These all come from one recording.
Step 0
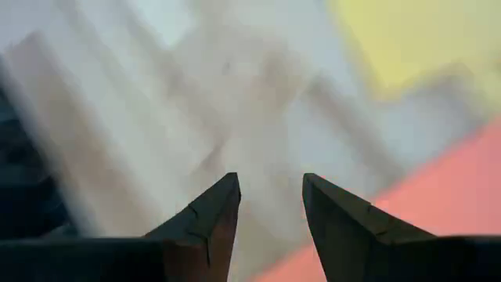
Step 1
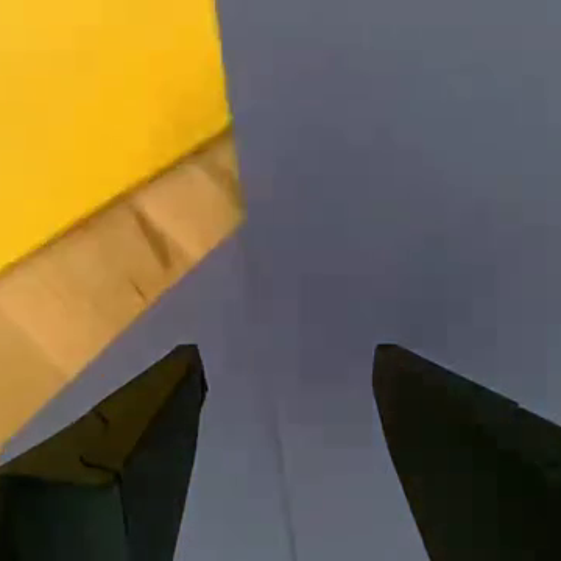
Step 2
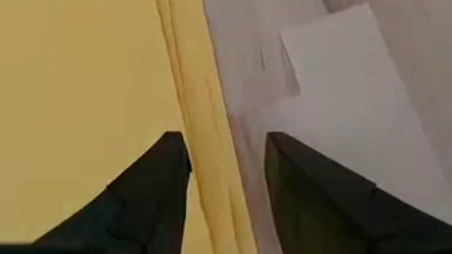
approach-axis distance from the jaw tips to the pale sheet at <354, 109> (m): 0.089
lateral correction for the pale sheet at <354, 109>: right
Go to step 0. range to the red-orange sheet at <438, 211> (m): 0.179
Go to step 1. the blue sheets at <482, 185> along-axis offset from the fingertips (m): 0.016
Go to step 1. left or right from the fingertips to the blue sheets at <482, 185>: right
